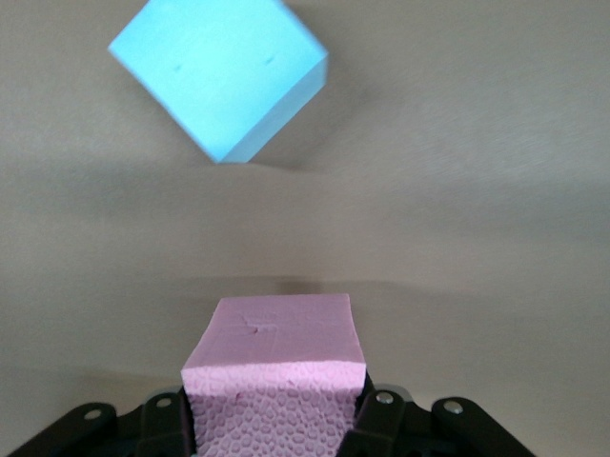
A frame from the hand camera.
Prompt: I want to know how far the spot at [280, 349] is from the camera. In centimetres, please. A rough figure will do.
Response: Estimated at 12cm.

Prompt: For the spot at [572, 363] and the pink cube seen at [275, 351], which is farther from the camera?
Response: The spot at [572, 363].

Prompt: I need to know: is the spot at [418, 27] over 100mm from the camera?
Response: yes

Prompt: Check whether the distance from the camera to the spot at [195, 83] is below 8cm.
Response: no

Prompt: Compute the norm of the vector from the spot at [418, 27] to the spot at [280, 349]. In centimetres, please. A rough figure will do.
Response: I get 17cm.

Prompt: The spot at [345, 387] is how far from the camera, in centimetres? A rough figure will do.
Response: 12cm, roughly.

